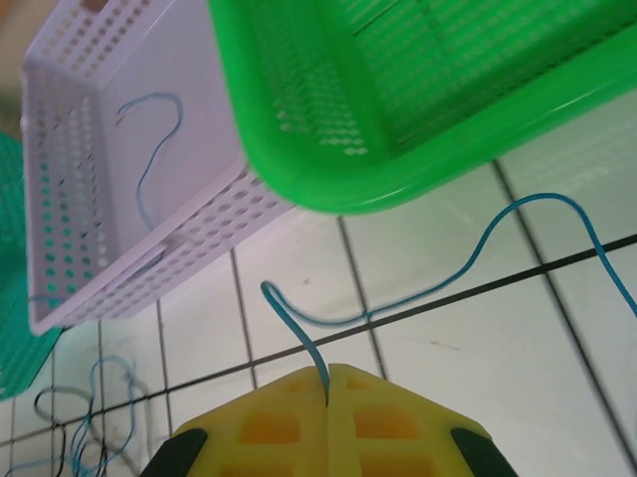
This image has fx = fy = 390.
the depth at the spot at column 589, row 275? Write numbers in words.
Eighteen centimetres
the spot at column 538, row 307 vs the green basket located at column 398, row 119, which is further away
The green basket located at column 398, row 119
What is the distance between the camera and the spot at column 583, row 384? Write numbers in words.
Eighteen centimetres
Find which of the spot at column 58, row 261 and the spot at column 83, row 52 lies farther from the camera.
The spot at column 83, row 52
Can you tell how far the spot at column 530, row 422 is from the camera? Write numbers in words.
Eighteen centimetres
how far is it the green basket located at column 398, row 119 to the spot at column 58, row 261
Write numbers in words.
Thirty-one centimetres
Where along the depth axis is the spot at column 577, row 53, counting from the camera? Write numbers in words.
Twenty centimetres
